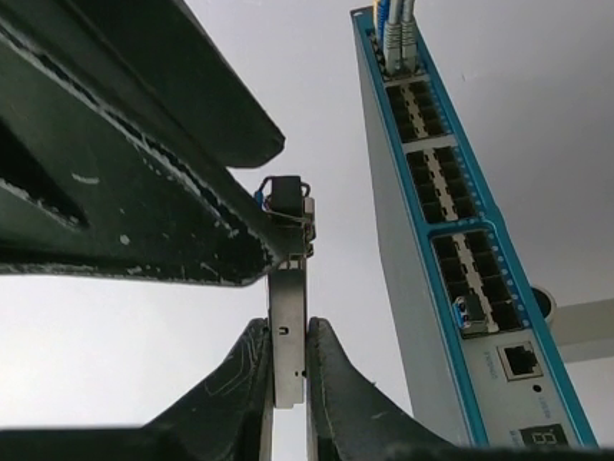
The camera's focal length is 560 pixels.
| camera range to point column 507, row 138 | 648 millimeters. |
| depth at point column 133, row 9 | 137 millimeters. |
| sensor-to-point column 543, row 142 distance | 645 millimeters. |
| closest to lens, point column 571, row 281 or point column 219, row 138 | Point column 219, row 138. |
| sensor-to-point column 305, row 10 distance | 666 millimeters. |
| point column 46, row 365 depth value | 675 millimeters. |
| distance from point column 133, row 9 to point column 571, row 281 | 622 millimeters. |
